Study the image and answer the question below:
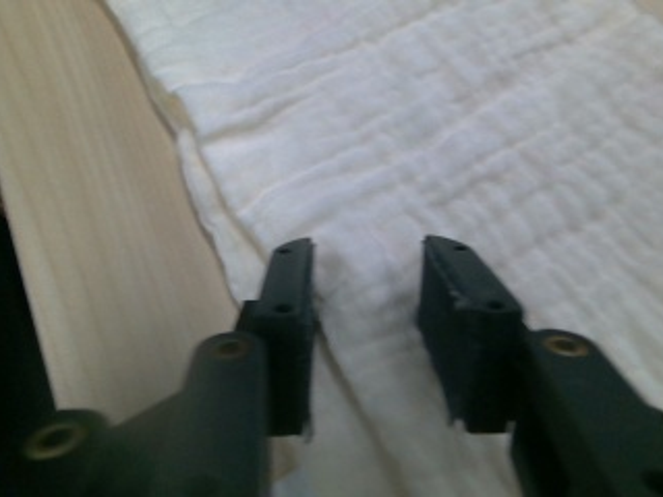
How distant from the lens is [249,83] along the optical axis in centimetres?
14.5

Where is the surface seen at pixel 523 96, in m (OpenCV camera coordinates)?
(0.058, -0.047, 0.137)

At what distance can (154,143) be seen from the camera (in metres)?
0.138

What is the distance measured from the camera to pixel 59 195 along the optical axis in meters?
0.133

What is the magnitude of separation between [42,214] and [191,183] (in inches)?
1.77

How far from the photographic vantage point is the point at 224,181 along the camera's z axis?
0.130 m

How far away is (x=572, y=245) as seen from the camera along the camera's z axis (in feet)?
0.384

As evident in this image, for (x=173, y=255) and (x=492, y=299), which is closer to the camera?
(x=492, y=299)

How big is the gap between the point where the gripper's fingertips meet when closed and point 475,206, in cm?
3.8

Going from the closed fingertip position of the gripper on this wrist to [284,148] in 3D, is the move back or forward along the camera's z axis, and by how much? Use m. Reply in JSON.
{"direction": "forward", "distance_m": 0.021}

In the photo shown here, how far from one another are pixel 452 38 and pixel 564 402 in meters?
0.129

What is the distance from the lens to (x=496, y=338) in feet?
0.223

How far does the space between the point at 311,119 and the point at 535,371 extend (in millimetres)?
100

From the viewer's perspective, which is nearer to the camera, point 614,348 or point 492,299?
point 492,299

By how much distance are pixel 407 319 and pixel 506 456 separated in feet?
0.104

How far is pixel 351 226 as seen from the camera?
113 mm

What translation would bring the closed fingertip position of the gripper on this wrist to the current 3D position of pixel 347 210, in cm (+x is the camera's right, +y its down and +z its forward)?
(-0.4, -1.7, 0.8)

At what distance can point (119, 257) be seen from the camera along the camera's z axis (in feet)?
0.404

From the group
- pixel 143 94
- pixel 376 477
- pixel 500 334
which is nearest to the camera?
pixel 500 334

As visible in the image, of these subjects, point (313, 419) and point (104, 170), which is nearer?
point (313, 419)

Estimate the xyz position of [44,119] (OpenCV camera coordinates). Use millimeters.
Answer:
(-94, -43, 146)

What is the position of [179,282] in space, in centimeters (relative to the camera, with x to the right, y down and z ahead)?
(-4.0, 0.9, 11.9)

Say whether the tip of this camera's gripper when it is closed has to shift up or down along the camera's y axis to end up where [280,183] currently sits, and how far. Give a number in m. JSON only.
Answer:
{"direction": "up", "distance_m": 0.025}

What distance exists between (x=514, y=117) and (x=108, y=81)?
5.20 inches

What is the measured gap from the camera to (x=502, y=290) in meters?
0.073

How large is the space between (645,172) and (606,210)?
0.058 feet

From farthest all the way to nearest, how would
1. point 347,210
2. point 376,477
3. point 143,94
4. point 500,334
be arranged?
point 143,94 > point 347,210 > point 376,477 > point 500,334
